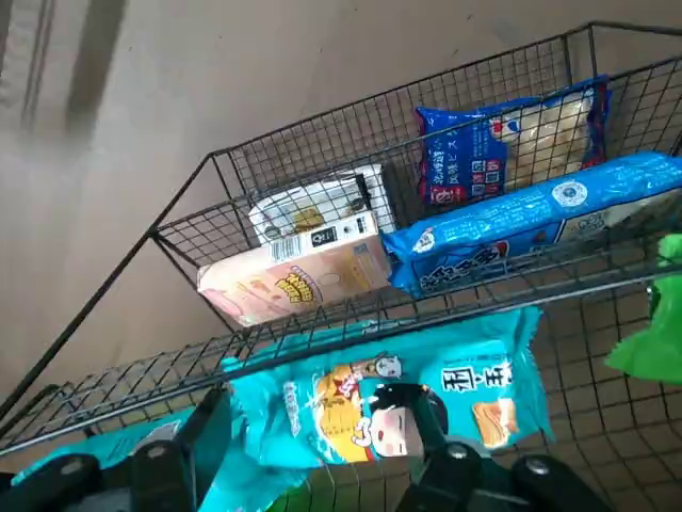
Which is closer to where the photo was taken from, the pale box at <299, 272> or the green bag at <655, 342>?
the green bag
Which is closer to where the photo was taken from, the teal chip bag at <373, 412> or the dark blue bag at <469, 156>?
the teal chip bag
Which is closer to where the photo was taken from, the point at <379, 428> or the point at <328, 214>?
the point at <379, 428>
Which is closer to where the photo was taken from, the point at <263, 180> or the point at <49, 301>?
the point at <263, 180>
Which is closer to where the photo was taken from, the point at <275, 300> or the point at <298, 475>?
the point at <298, 475>
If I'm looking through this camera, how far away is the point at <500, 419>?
about 0.149 metres
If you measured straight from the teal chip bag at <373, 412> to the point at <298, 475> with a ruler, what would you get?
about 0.061 metres
